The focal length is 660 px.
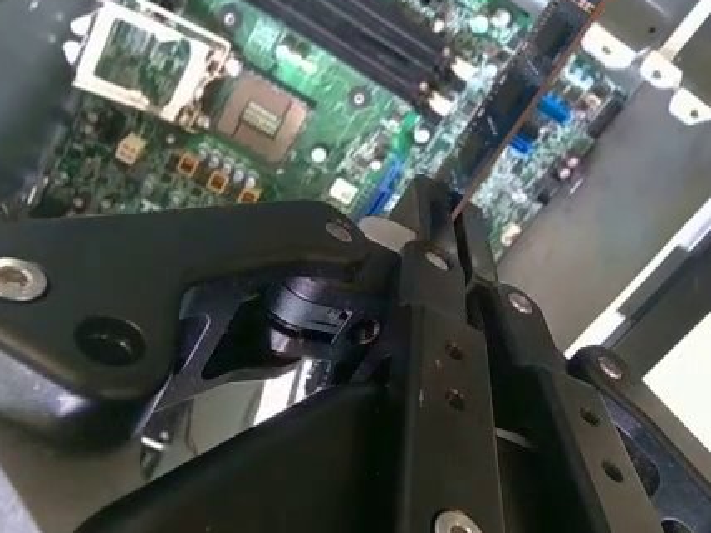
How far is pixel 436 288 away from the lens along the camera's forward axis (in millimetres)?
109

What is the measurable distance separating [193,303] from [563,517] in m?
0.053

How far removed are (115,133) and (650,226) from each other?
0.280m

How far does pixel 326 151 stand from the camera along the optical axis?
1.192 ft

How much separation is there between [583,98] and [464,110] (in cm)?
6.3

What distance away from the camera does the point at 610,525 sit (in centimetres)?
7.0

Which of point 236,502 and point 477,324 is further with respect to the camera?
point 477,324

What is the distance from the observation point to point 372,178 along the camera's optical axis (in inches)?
14.53

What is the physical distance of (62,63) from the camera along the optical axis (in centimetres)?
33.6

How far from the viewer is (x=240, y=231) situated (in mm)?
98

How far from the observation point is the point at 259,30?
333 millimetres

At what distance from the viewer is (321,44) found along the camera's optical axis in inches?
12.90

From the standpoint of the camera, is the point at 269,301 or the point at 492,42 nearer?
the point at 269,301

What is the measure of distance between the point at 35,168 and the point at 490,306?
34.1 centimetres

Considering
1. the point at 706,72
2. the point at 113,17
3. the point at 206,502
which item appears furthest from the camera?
the point at 113,17

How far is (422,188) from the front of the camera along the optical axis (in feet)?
0.489

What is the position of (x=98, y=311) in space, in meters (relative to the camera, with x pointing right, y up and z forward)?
(-0.028, -0.005, 0.075)

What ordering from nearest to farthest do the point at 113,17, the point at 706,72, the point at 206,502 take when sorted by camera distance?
the point at 206,502 < the point at 706,72 < the point at 113,17

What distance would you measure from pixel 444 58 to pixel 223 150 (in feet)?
0.432

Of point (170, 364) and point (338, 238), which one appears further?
point (338, 238)

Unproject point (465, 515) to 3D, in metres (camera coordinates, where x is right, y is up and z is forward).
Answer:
(0.011, -0.025, 0.066)

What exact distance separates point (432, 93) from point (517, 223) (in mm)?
95

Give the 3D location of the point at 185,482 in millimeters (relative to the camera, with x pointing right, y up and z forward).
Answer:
(-16, -21, 66)
